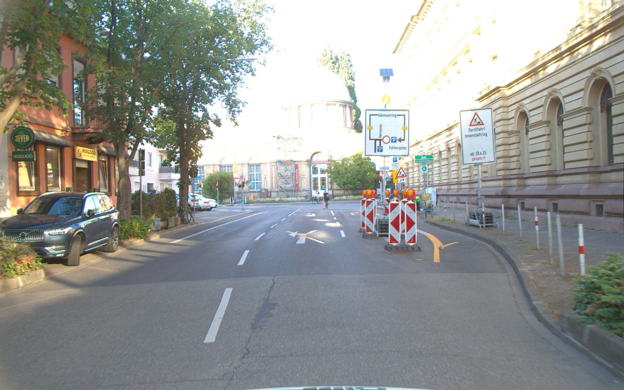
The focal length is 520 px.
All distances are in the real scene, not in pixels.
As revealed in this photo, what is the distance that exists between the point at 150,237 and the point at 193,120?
773cm

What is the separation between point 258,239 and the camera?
17.5 metres

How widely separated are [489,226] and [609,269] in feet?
46.0

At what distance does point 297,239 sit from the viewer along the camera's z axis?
1687cm

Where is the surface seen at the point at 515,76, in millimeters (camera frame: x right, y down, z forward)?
(8345, -4604, 22061)

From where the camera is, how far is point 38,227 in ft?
40.8

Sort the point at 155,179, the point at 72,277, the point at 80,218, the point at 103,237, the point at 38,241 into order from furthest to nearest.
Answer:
the point at 155,179
the point at 103,237
the point at 80,218
the point at 38,241
the point at 72,277

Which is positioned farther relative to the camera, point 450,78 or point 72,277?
point 450,78

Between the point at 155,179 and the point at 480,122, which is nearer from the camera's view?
the point at 480,122

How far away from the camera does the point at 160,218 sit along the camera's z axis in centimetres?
2331

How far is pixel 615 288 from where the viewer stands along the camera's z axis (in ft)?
15.5

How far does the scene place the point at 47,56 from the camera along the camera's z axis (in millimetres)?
10417

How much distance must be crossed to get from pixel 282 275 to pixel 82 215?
696 cm

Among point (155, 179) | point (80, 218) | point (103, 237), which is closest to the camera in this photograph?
point (80, 218)

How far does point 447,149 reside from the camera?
3993 centimetres

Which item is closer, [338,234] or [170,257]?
[170,257]

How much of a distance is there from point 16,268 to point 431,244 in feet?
33.3

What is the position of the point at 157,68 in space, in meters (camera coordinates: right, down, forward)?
(-6.42, -4.75, 21.16)

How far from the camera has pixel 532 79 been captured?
2095 centimetres

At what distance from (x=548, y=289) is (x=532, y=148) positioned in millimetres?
14788

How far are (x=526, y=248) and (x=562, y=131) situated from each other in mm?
8835

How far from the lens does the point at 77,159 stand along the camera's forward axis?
77.5 feet

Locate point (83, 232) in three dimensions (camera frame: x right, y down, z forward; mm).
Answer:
(-5995, 1007, 13476)
